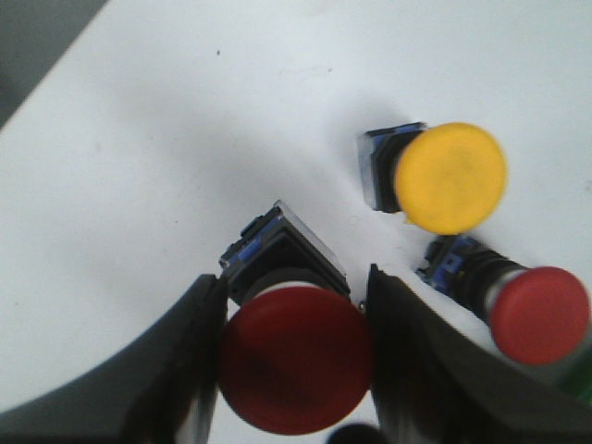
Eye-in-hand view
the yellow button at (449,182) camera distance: 152 millimetres
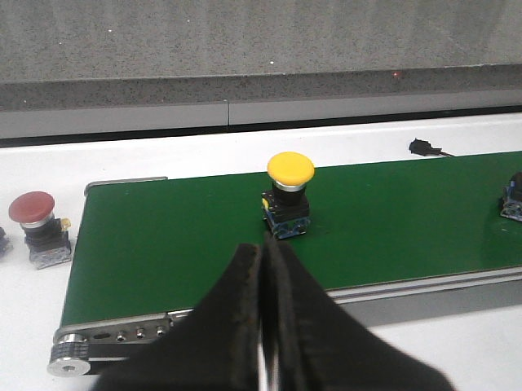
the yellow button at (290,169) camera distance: 320 millimetres
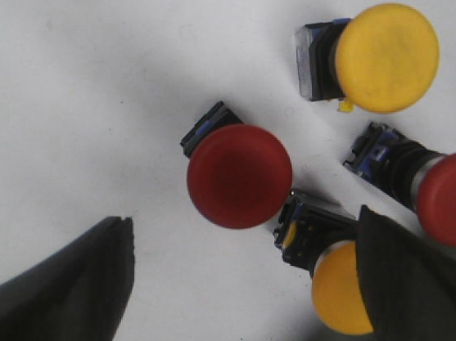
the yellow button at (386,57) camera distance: 142 millimetres
